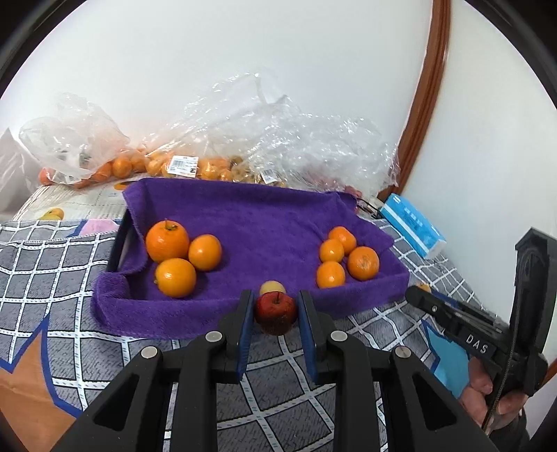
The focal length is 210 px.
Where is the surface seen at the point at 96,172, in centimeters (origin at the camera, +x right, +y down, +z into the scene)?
(-30.8, -12.0, 25.9)

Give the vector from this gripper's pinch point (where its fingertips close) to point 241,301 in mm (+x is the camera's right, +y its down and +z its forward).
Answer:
(-17, -5, -27)

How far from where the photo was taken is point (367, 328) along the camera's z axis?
197 millimetres

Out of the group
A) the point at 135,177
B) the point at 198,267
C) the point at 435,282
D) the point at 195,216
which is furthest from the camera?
the point at 135,177

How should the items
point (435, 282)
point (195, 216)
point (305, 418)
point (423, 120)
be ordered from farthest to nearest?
point (423, 120)
point (435, 282)
point (195, 216)
point (305, 418)

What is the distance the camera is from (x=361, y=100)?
0.463m

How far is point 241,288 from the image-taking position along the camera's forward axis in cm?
19.6

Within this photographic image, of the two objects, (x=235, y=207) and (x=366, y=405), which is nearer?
(x=366, y=405)

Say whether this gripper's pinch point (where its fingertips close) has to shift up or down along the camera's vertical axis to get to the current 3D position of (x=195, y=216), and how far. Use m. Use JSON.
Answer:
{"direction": "up", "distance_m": 0.068}

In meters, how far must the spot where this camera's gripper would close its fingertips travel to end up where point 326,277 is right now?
0.095

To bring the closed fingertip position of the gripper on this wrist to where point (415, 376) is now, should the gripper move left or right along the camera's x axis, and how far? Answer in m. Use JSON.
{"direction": "right", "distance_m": 0.048}

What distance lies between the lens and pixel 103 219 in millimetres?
210

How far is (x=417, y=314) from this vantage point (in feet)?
0.744

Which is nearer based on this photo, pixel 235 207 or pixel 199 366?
pixel 199 366

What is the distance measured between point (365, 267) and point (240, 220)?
0.175 metres

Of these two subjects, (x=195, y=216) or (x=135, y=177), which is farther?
(x=135, y=177)

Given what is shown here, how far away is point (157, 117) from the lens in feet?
1.120

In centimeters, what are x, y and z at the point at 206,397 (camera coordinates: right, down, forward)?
(-1.9, 4.4, 4.6)

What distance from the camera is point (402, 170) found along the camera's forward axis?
0.614 metres

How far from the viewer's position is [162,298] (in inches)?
6.20

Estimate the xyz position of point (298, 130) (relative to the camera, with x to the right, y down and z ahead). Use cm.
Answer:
(4.5, -21.3, 36.8)

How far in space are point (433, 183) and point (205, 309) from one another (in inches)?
28.35

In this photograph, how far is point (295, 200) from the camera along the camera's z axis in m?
0.351

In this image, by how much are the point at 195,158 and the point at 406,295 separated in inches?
14.61

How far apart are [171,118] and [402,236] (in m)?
0.538

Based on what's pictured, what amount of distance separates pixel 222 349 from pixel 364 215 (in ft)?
1.467

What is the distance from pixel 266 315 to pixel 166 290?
0.305 ft
